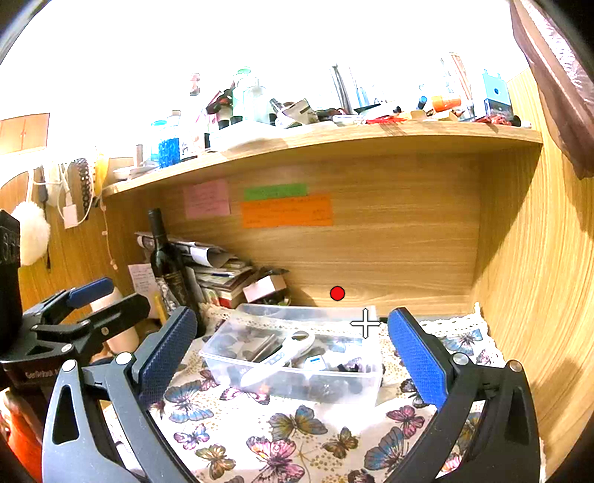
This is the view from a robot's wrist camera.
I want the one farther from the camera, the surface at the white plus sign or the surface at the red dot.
the surface at the red dot
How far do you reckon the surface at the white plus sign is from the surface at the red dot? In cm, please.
11.1 cm
